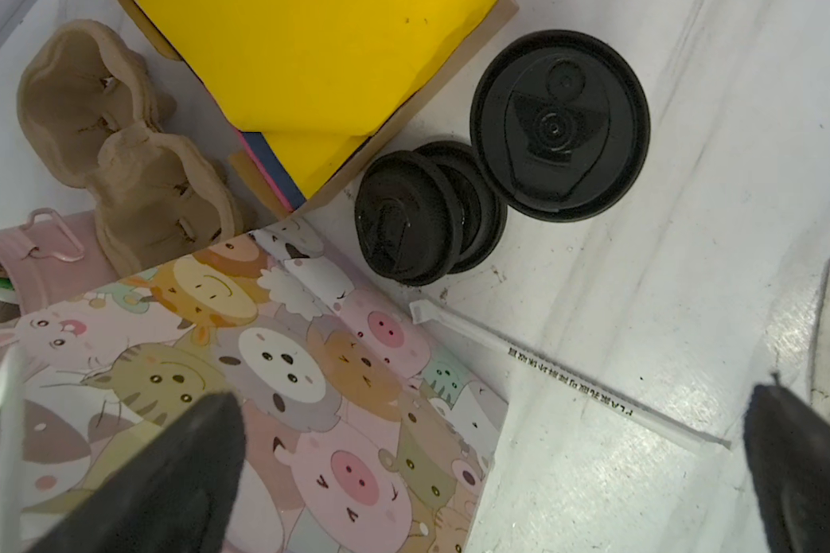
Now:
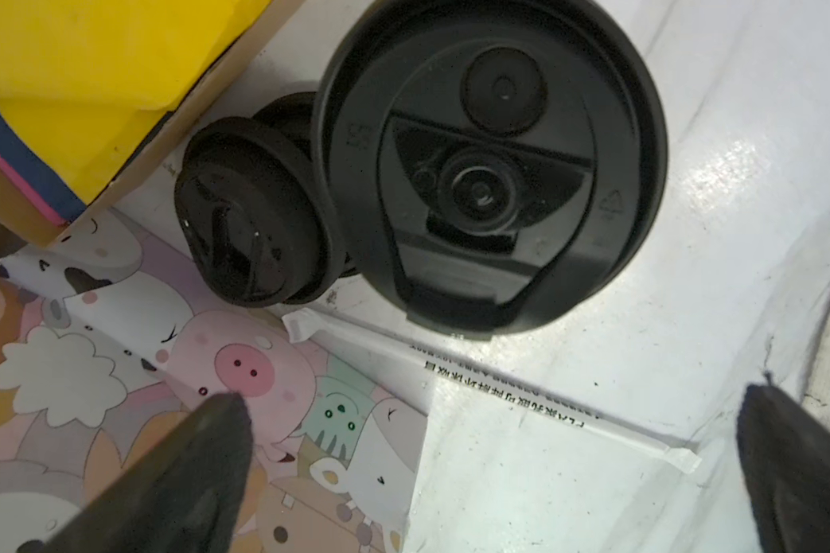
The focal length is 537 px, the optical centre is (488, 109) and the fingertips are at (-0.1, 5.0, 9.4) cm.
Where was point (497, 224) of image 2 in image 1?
[561, 143]
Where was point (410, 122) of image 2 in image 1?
[521, 94]
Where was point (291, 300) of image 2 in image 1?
[422, 278]
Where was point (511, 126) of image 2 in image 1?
[568, 97]
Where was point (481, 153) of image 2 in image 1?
[554, 108]
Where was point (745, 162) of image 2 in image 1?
[738, 191]
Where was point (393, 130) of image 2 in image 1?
[513, 99]
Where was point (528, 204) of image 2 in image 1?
[577, 134]
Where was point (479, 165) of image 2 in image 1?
[553, 113]
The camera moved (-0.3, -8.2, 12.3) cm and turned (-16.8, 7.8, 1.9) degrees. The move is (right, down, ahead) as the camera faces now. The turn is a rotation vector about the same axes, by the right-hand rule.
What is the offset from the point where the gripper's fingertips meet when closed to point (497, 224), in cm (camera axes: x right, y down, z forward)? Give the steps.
Same point in image 1: (561, 143)
Lens distortion: small
Corrected for the turn = (561, 143) rotated by (16.8, -7.8, -1.9) degrees = (486, -18)
Disparity in y = -18 - 224 = -242 px
Pixels from centre = -18 - 109 = -127 px
Depth = (focal length * move down - pixels from centre * move ahead) / disparity = (537 * (-8.2) - (-127) * 12.3) / (-242) = (-4403.4 - (-1562.1)) / (-242) = -2841.3 / (-242) = 11.7 cm
Right of the camera ≈ 0.2 cm
Down from the camera ≈ 2.3 cm
From the fingertips = (right, down, depth) - fingertips = (0.2, 2.3, 11.7) - (-0.1, 5.0, 9.4) = (0.3, -2.7, 2.3) cm
Would closing now pinch that exact spot? no
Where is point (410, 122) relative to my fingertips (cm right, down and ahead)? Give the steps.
Same point in image 1: (521, 94)
Lens distortion: small
Corrected for the turn = (521, 94) rotated by (16.8, -7.8, -1.9) degrees = (444, -70)
Disparity in y = -70 - 122 = -192 px
Pixels from centre = -70 - 109 = -179 px
Depth = (focal length * move down - pixels from centre * move ahead) / disparity = (537 * (-8.2) - (-179) * 12.3) / (-192) = (-4403.4 - (-2201.7)) / (-192) = -2201.7 / (-192) = 11.5 cm
Right of the camera = (x - centre x) * depth / focal length = (410 - 488) * 11.5 / 537 = -1.7 cm
Down from the camera = (y - centre y) * depth / focal length = (122 - 109) * 11.5 / 537 = 0.3 cm
From the fingertips = (right, down, depth) - fingertips = (-1.7, 0.3, 11.5) - (-0.1, 5.0, 9.4) = (-1.6, -4.7, 2.1) cm
Would closing now pinch that exact spot? no
